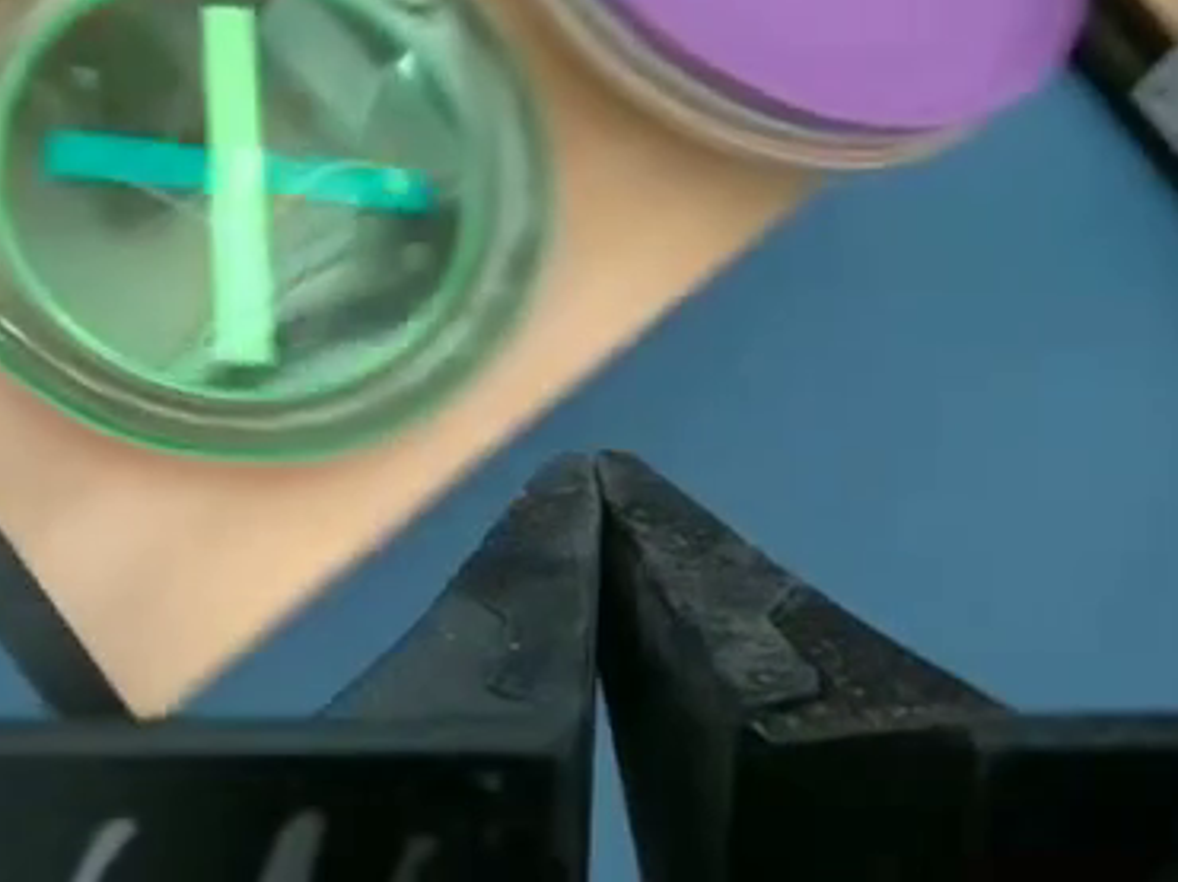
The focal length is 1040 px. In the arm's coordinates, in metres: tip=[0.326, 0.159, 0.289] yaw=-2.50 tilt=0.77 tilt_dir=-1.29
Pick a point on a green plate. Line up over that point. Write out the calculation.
Green plate: pixel (224, 176)
Where the gripper would land: (284, 647)
Gap right in the picture: about -0.040 m
Gap up in the picture: about 0.095 m
Picture right, in the arm's axes = (cos(yaw), sin(yaw)) = (cos(-2.50), sin(-2.50)) = (-0.801, -0.598)
Picture up, in the arm's axes = (-sin(yaw), cos(yaw)) = (0.598, -0.801)
Move = gap right * picture right + gap up * picture up = -0.040 * (-0.801, -0.598) + 0.095 * (0.598, -0.801) = (0.089, -0.052) m
Goal = tip + move = (0.326, 0.159) + (0.089, -0.052) = (0.415, 0.107) m
Length of the move = sqrt(0.089^2 + (-0.052)^2) = 0.103 m
Lined up already (within 0.02 m)? 0.103 >= 0.02, so no
